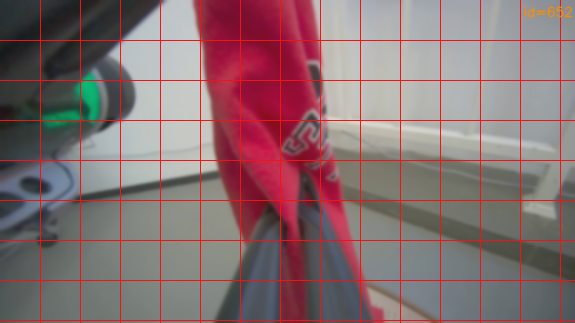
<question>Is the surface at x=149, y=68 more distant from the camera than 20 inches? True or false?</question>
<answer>True.</answer>
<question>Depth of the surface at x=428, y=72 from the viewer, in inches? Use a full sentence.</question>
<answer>The surface at x=428, y=72 lies at roughly 31.5 inches from the camera.</answer>
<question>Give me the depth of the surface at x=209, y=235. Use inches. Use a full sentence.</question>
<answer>The surface at x=209, y=235 lies at roughly 30.4 inches from the camera.</answer>
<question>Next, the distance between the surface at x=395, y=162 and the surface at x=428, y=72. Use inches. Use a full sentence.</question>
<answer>The segment joining the surface at x=395, y=162 and the surface at x=428, y=72 has a length of 13.6 inches.</answer>
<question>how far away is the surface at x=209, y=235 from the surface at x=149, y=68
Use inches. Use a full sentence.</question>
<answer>Between the surface at x=149, y=68 and the surface at x=209, y=235, the distance is 26.2 inches.</answer>
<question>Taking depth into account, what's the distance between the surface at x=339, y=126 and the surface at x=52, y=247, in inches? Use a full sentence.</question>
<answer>distance from the surface at x=339, y=126 to the surface at x=52, y=247 is roughly 47.8 inches</answer>
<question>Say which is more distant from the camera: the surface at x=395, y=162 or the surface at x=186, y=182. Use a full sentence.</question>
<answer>Of the surface at x=395, y=162 and the surface at x=186, y=182, the one sitting further away is the surface at x=186, y=182.</answer>
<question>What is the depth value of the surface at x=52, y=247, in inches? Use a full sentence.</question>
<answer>Relative to the camera, the surface at x=52, y=247 sits at a depth of 32.7 inches.</answer>
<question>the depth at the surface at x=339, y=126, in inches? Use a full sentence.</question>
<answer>In this image, the depth of the surface at x=339, y=126 is roughly 33.8 inches.</answer>
